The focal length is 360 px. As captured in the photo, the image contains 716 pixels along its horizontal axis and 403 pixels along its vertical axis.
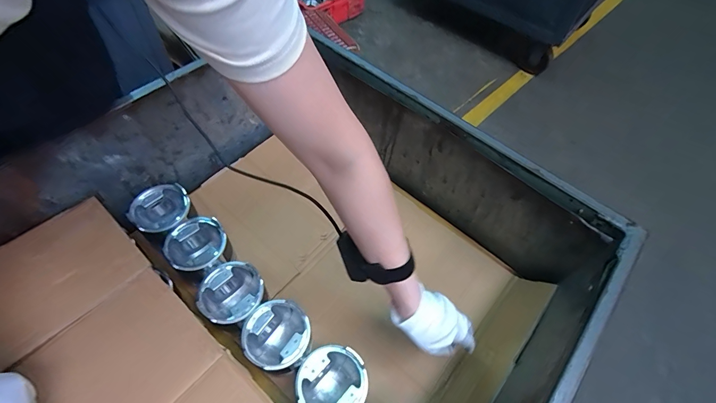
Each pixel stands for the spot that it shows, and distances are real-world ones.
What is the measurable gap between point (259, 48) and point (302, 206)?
0.535m

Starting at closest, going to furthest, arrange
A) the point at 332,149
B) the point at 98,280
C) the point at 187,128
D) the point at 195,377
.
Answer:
the point at 332,149 < the point at 195,377 < the point at 98,280 < the point at 187,128

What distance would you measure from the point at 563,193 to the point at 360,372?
40.3 centimetres

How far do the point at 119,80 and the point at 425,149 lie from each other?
530 mm

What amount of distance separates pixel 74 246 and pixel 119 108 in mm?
227

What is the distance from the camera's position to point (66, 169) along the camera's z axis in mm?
567

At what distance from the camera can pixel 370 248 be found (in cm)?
41.6

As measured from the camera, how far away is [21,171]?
0.516m

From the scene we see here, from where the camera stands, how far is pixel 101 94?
549 mm

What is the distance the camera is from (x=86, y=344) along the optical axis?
1.629 feet

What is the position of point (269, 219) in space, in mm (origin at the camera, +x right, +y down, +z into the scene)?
(-184, 37, 747)

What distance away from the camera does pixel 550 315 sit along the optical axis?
0.570m

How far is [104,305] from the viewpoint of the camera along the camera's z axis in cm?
52.2

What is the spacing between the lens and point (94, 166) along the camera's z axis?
1.975 feet

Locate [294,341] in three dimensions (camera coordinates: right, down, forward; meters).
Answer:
(-0.094, 0.207, 0.531)

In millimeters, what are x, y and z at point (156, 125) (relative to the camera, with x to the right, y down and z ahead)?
(-361, -137, 642)

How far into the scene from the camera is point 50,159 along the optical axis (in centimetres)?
54.2

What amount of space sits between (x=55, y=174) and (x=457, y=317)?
649mm

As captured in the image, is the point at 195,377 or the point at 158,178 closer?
the point at 195,377

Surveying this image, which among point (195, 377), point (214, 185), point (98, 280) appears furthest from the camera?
point (214, 185)

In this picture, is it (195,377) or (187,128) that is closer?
(195,377)

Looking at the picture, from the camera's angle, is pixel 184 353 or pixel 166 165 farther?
pixel 166 165

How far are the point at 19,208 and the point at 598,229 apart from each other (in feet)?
2.837
